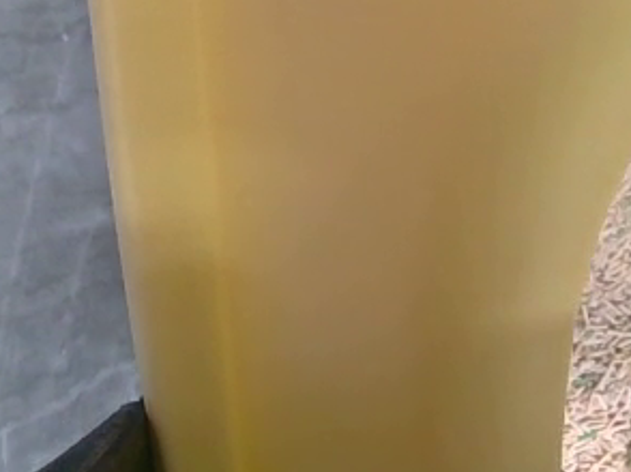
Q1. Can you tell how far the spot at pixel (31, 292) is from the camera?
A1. 0.210 m

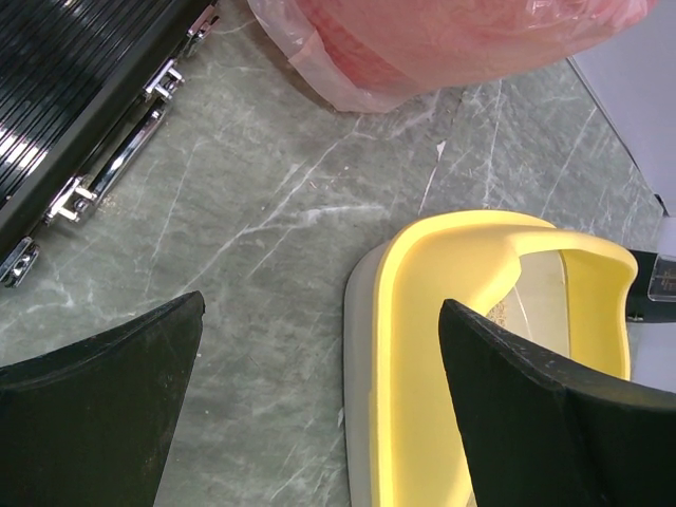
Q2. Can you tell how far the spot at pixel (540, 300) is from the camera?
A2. 0.477 m

